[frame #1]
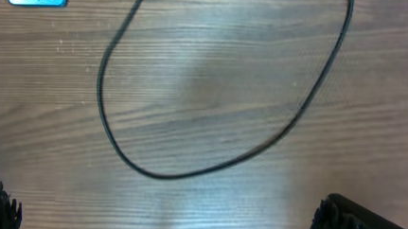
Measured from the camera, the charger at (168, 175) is 39.4 centimetres away.
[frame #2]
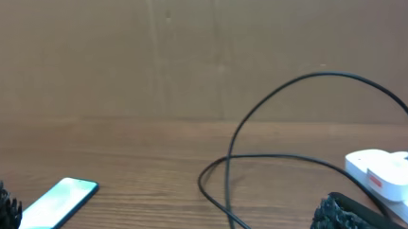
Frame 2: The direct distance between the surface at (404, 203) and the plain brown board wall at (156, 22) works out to 50.6 centimetres.
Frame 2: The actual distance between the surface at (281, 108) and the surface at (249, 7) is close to 20.9 centimetres.
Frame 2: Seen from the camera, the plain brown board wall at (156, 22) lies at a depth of 62.9 centimetres.
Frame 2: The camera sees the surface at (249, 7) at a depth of 57.2 centimetres.
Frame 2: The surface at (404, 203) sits 37.2 centimetres from the camera.
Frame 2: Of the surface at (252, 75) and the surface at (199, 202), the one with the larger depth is the surface at (252, 75).
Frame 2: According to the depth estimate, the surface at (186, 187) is 47.2 centimetres from the camera.
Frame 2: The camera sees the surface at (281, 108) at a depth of 63.3 centimetres.
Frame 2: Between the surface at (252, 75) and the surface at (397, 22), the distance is 25.1 centimetres.
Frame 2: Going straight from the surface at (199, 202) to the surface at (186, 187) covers 4.2 centimetres.
